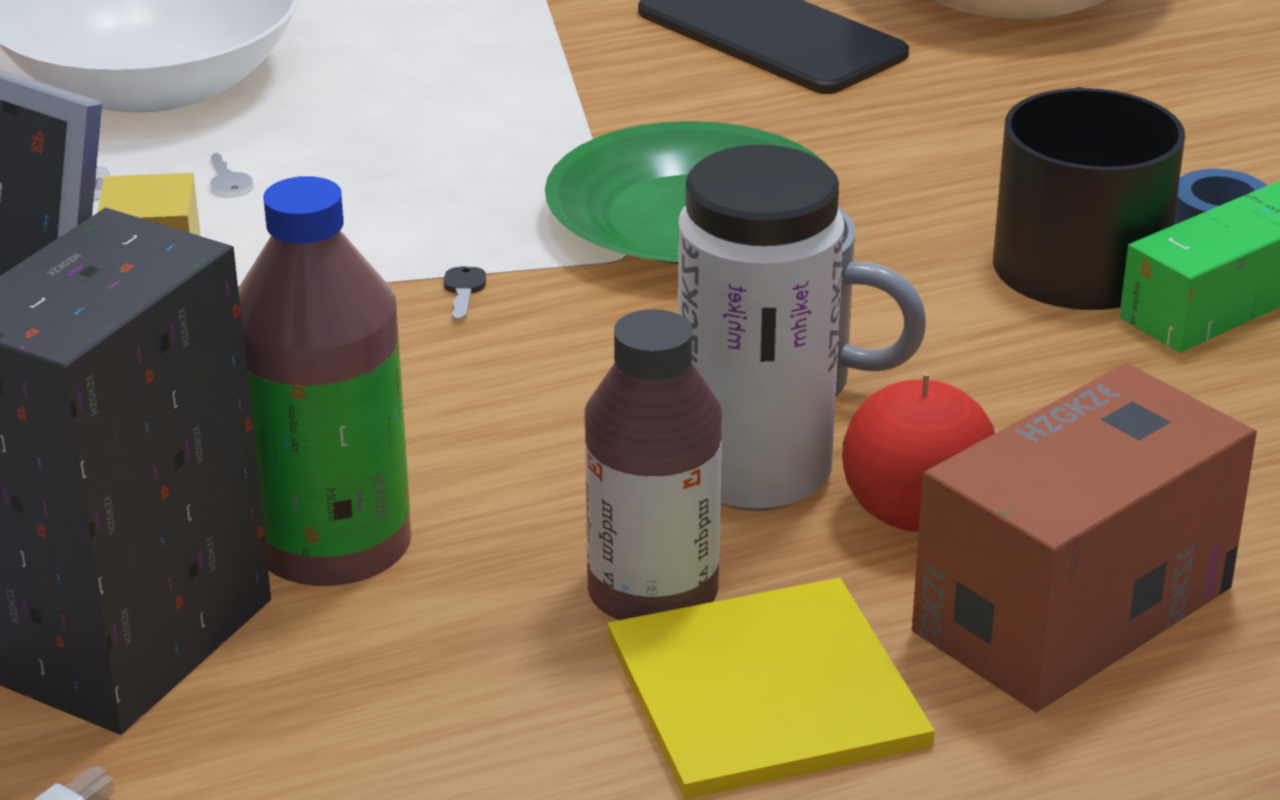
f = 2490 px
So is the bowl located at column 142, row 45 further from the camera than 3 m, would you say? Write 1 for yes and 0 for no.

0

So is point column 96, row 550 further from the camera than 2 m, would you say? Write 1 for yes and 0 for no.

0

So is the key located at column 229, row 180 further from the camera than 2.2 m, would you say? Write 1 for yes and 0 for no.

0

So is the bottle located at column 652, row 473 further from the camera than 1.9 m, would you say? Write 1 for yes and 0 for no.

0

